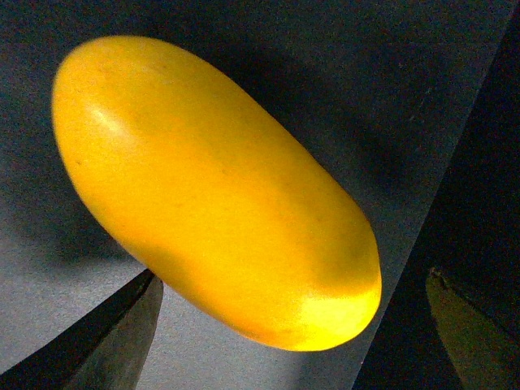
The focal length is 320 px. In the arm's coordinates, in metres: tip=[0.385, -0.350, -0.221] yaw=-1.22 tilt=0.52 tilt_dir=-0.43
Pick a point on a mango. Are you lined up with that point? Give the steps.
Mango: at (211, 190)
Going straight down, the gripper lands at: (285, 271)
Offset right in the image: about -0.027 m
Offset up in the image: about 0.029 m
Image right, in the arm's axes = (cos(yaw), sin(yaw)) = (cos(-1.22), sin(-1.22)) = (0.344, -0.939)
Image up, in the arm's axes = (-sin(yaw), cos(yaw)) = (0.939, 0.344)
Move = offset right * image right + offset up * image up = -0.027 * (0.344, -0.939) + 0.029 * (0.939, 0.344) = (0.018, 0.035) m
New position = tip + move = (0.385, -0.350) + (0.018, 0.035) = (0.403, -0.315) m
Length of the move = sqrt(0.018^2 + 0.035^2) = 0.039 m
Lined up (within 0.02 m)? 0.039 >= 0.02, so no
